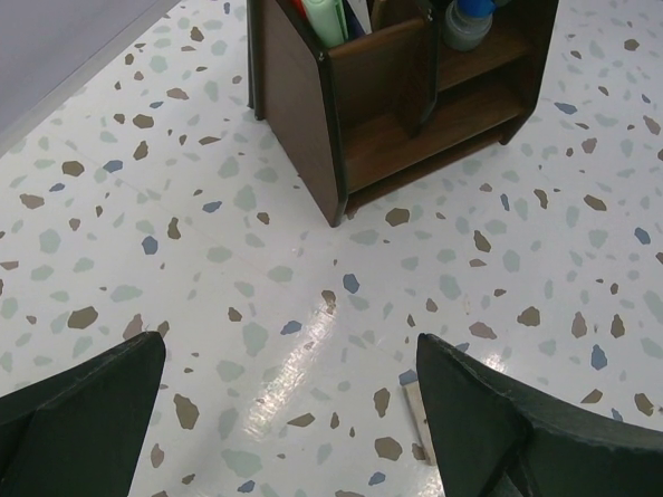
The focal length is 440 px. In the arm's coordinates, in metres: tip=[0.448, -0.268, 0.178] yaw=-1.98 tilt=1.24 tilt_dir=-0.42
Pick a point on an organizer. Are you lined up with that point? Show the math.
Organizer: pixel (368, 114)
Spot straight below the gripper: (295, 398)
Offset right in the image ≈ 0.053 m
Offset up in the image ≈ 0.197 m
Image right, in the arm's axes = (cos(yaw), sin(yaw)) = (cos(-1.98), sin(-1.98)) = (-0.398, -0.917)
Image up, in the arm's axes = (-sin(yaw), cos(yaw)) = (0.917, -0.398)
Move = offset right × image right + offset up × image up = 0.053 × (-0.398, -0.917) + 0.197 × (0.917, -0.398) = (0.160, -0.127) m
Target = tip + move = (0.448, -0.268) + (0.160, -0.127) = (0.608, -0.395) m
Length of the move = √(0.160² + (-0.127)²) = 0.204 m
Lined up (within 0.02 m)? 0.204 ≥ 0.02, so no
